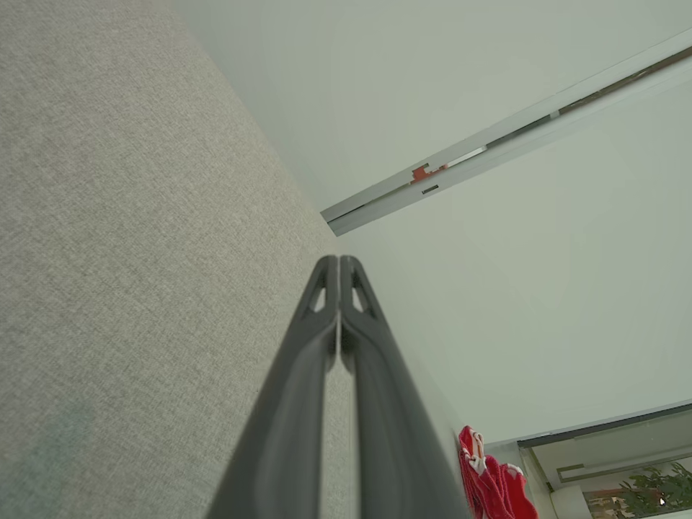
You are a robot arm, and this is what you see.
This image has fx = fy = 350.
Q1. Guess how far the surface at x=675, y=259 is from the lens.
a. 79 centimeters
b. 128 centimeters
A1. a

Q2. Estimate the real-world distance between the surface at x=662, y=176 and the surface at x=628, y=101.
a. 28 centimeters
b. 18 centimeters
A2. b

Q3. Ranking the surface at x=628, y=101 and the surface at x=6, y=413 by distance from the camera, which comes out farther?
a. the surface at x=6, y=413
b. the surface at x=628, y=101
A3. b

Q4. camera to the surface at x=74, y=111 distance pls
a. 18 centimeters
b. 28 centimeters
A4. a

